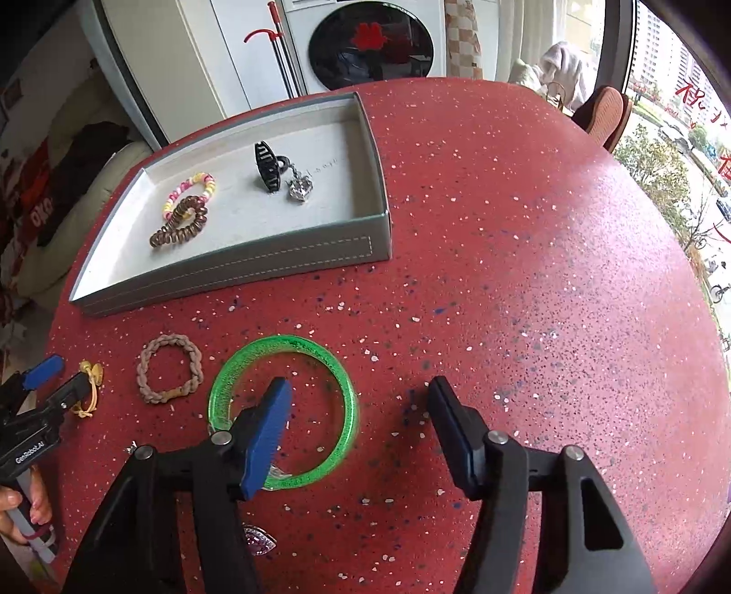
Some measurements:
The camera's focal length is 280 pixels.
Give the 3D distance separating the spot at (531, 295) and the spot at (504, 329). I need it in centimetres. 3.0
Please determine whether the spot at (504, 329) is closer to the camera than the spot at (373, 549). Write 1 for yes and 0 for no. 0
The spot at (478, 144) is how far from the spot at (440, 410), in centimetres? 24.1
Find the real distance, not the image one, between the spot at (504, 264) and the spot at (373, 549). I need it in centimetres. 16.8
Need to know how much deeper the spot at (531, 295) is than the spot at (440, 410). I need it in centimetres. 4.3
